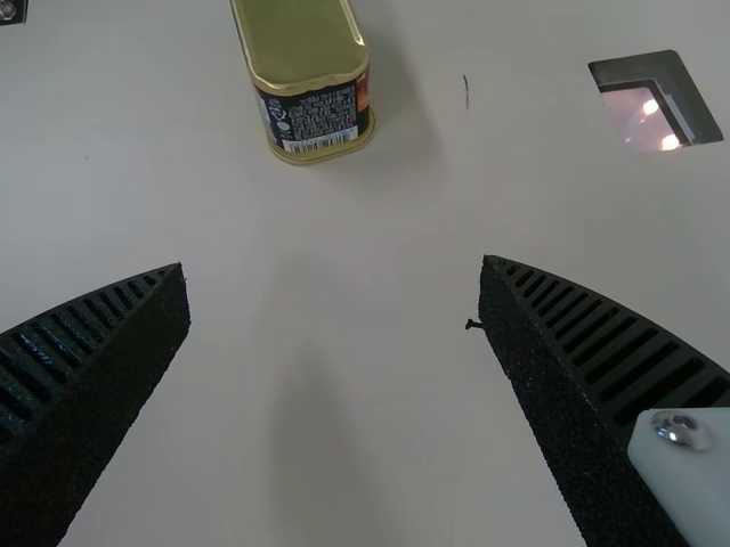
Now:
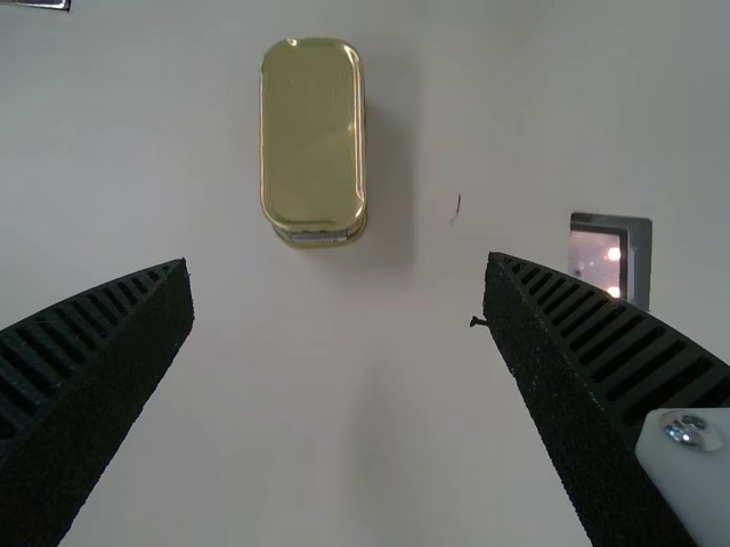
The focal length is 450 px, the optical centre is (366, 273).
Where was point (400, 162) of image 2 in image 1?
[392, 67]
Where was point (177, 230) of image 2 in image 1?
[158, 179]
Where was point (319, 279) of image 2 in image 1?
[334, 194]
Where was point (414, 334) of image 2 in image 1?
[463, 228]
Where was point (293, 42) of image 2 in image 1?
out of view
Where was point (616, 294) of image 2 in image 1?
[674, 143]
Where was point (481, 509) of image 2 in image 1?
hidden
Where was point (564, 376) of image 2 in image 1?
on the gripper
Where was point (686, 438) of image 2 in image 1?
on the gripper
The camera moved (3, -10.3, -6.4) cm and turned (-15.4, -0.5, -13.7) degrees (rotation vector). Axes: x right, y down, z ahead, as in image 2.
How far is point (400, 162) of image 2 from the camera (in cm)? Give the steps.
Same point in image 1: (392, 67)
Lens distortion: small
Without the rotation = (392, 67) rotated by (15.4, 0.5, 13.7) degrees = (474, -88)
Parallax in y = -88 - 162 = -250 px
Pixels from centre = -88 - 273 = -361 px
Depth = (focal length * move down - pixels from centre * move ahead) / parallax = (450 * (-10.3) - (-361) * (-6.4)) / (-250) = (-4635 - 2310.4) / (-250) = -6945.4 / (-250) = 27.8 cm
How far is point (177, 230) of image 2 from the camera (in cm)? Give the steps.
Same point in image 1: (158, 179)
Lens distortion: small
Without the rotation = (158, 179) rotated by (15.4, 0.5, 13.7) degrees = (186, -11)
Parallax in y = -11 - 230 = -241 px
Pixels from centre = -11 - 273 = -284 px
Depth = (focal length * move down - pixels from centre * move ahead) / parallax = (450 * (-10.3) - (-284) * (-6.4)) / (-241) = (-4635 - 1817.6) / (-241) = -6452.6 / (-241) = 26.8 cm
